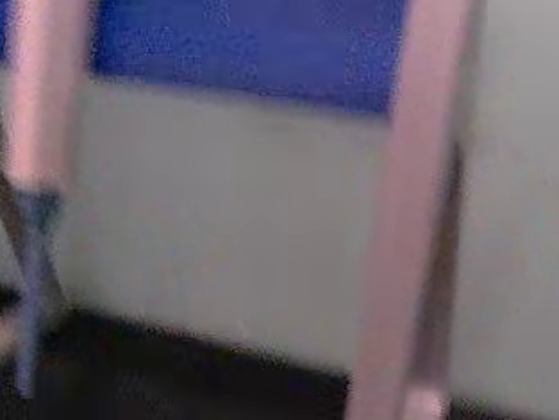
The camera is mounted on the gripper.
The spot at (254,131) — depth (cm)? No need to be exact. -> 44 cm
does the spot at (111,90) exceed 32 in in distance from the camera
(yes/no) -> no
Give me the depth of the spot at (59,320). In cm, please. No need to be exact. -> 51 cm
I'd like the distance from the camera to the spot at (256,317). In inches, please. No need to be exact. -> 19 in
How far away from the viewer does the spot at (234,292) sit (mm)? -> 480 mm
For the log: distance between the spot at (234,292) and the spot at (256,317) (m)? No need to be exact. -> 0.02 m
